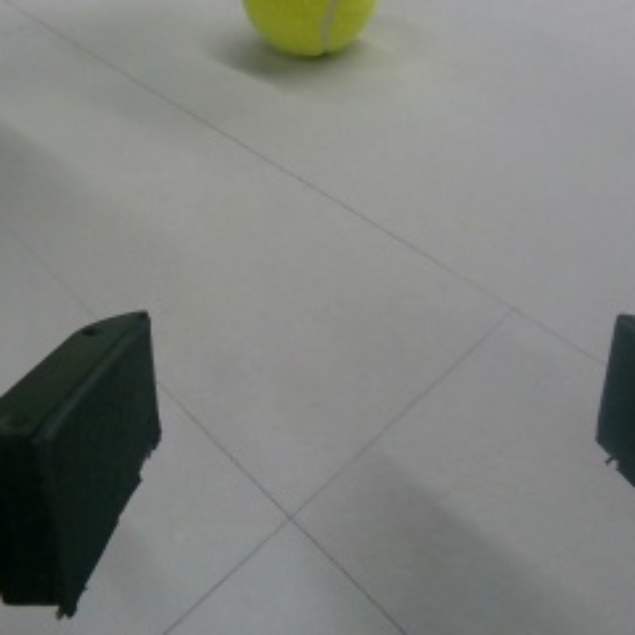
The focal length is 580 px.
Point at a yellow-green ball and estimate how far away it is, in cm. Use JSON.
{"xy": [308, 27], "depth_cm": 25.5}
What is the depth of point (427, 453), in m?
0.142
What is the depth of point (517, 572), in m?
0.123
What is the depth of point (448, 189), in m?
0.214
